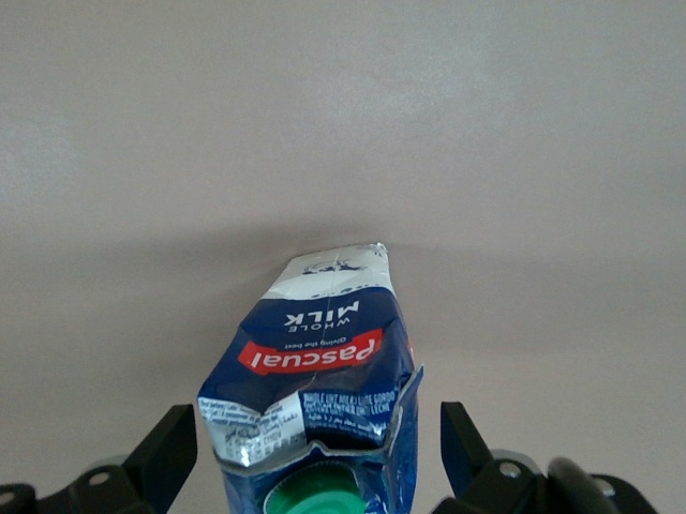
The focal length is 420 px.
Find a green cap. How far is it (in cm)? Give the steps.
Position in the image: (325, 487)
Endpoints: (274, 488), (357, 488)
Size in the image = 357 - 274 = 83 px
Physical size ~ 2.6 cm
Depth = focal length * physical size / size in the image = 420 * 2.6 / 83 = 13.2 cm
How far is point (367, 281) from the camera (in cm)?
22.1
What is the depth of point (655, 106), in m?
0.292
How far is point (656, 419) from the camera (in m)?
0.353
